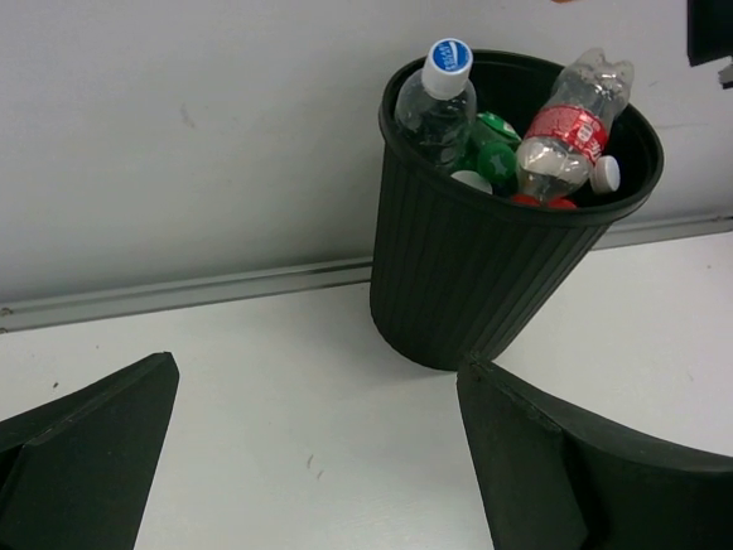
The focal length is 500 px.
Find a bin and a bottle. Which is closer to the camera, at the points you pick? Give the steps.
Bin: pixel (471, 261), depth: about 41.3 cm
Bottle: pixel (434, 114), depth: about 36.6 cm
Compare the depths: 36.6 < 41.3
Closer to the camera: bottle
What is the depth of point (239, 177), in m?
0.569
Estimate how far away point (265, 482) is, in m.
0.480
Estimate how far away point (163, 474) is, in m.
0.477
